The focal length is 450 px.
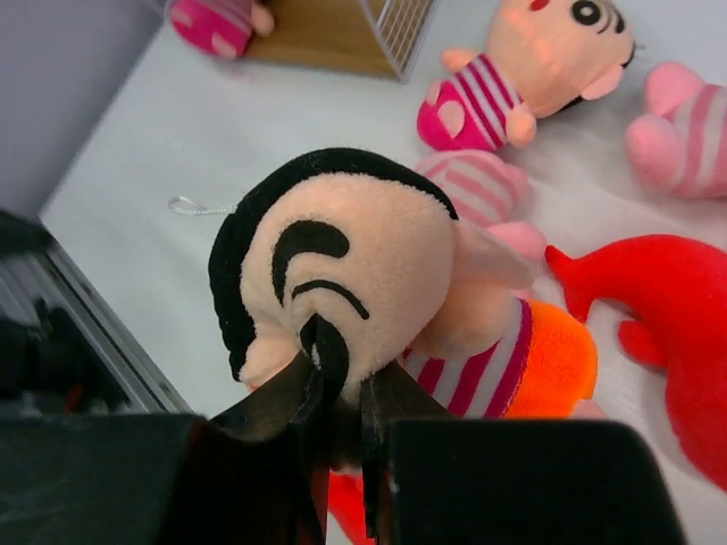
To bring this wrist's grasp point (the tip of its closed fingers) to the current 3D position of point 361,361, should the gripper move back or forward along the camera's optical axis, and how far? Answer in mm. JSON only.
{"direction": "back", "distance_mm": 48}

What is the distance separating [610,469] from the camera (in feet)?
0.103

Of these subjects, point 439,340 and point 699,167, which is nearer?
point 439,340

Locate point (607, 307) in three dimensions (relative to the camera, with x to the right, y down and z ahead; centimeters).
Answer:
(18.9, 2.4, 34.8)

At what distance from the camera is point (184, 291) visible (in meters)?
0.553

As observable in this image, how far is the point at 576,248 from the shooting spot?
0.367 metres

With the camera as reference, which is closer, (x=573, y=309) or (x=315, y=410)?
(x=315, y=410)

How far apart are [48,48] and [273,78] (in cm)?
32.4

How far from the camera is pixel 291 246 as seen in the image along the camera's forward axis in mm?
111

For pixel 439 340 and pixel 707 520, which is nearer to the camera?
pixel 439 340

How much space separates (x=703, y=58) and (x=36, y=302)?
86.6 cm

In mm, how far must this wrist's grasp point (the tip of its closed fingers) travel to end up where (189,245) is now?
473

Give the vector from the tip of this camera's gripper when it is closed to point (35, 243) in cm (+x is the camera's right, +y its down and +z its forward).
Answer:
(-15.6, -3.5, 6.8)

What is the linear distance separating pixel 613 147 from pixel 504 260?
11.77 inches

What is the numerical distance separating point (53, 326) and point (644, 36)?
0.795 meters

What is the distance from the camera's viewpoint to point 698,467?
0.275m

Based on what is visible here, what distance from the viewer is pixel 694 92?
305 millimetres

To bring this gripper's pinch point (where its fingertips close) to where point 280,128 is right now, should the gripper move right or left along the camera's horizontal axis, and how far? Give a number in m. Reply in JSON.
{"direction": "left", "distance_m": 0.097}

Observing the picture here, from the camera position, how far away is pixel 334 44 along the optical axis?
1.664 feet

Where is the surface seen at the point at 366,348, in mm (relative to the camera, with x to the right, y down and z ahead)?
(0, 17, 103)

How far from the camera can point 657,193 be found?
0.347 metres

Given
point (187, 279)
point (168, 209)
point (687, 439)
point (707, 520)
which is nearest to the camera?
point (687, 439)

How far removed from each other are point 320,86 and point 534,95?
0.265 meters

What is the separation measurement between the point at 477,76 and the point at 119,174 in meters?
0.541

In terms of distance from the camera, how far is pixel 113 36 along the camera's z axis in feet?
2.129

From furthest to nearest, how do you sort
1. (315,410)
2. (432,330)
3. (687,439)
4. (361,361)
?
1. (687,439)
2. (432,330)
3. (361,361)
4. (315,410)

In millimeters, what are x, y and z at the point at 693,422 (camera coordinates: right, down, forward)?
(198, 89, 268)
